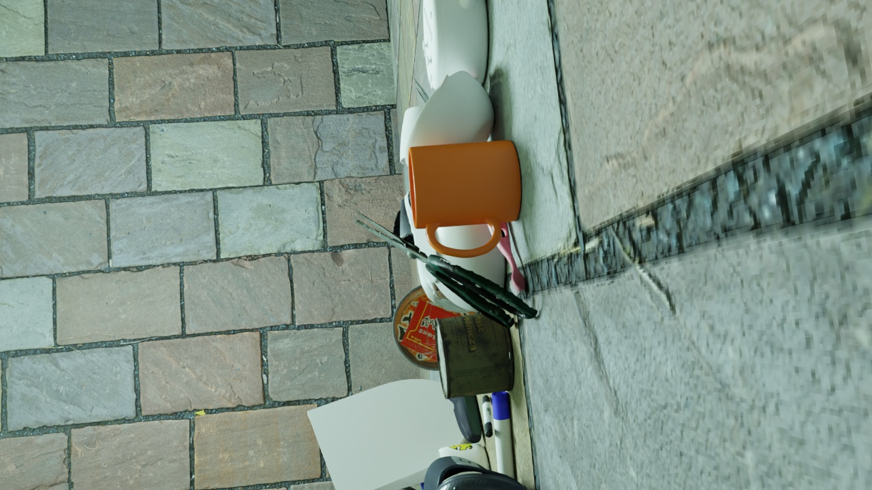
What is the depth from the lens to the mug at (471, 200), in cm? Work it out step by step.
Edge pixels: (464, 142), (464, 257)
Actual span across the view: about 10.8 cm
Span in the image = 257 - 142 = 115 px
Focal length: about 630 px
Depth = focal length * actual span / span in the image = 630 * 10.8 / 115 = 59.2 cm
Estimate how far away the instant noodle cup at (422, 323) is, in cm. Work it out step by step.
Edge pixels: (420, 286), (434, 370)
Actual span across the view: about 12.8 cm
Span in the image = sqrt((434 - 420)^2 + (370 - 286)^2) = 85 px
Depth = focal length * actual span / span in the image = 630 * 12.8 / 85 = 94.9 cm
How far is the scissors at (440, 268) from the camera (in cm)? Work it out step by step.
Edge pixels: (357, 220), (531, 318)
Actual span across the view: about 19.6 cm
Span in the image = sqrt((531 - 357)^2 + (318 - 220)^2) = 200 px
Depth = focal length * actual span / span in the image = 630 * 19.6 / 200 = 61.7 cm
